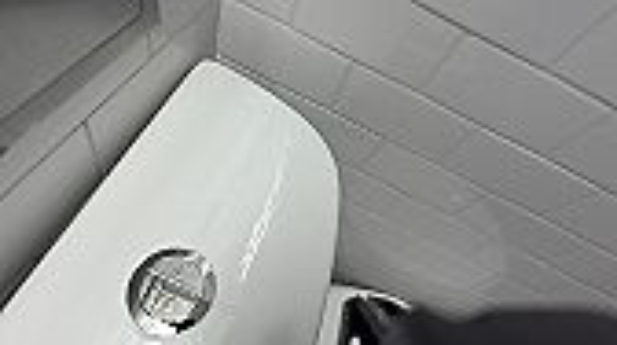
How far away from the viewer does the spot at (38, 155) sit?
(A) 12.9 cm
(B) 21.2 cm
B
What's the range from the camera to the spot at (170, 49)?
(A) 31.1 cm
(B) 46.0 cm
A
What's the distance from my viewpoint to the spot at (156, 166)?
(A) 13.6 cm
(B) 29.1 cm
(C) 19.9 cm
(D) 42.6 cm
B
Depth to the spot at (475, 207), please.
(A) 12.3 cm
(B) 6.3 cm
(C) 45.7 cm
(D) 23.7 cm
C
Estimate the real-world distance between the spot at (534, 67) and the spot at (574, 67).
3.0 cm
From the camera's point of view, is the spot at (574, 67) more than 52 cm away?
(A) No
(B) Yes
A
